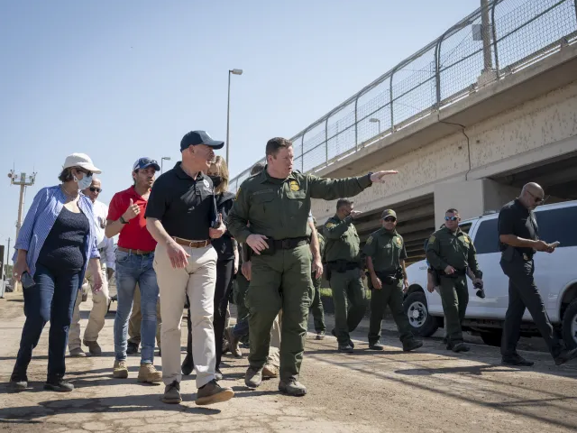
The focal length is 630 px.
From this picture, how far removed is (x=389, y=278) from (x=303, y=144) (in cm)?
1427

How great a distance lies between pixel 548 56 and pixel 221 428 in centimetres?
1019

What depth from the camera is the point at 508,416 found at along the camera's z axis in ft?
12.8

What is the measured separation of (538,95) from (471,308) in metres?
5.34

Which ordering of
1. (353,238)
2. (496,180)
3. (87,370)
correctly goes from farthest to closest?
(496,180) > (353,238) > (87,370)

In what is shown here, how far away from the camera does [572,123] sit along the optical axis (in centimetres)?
1196

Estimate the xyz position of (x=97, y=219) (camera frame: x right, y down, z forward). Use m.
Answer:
(-2.12, 0.04, 6.99)

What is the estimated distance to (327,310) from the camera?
1696 centimetres

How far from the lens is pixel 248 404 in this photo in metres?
4.11

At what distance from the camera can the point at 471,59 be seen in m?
13.0

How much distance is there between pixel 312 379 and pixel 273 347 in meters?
0.45

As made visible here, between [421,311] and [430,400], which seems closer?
[430,400]

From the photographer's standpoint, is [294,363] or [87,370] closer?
[294,363]

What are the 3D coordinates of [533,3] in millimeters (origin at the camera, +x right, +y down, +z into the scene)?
(4461, -3885, 11453)

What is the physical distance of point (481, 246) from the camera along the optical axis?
963cm

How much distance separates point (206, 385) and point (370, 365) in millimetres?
2797

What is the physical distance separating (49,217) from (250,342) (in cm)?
175

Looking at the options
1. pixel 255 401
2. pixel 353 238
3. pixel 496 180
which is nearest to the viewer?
pixel 255 401

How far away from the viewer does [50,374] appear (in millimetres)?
4444

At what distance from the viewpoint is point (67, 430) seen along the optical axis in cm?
329

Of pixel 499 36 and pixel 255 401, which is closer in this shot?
pixel 255 401

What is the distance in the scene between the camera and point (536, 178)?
581 inches

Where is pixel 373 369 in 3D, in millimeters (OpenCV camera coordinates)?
(817, 1465, 6009)
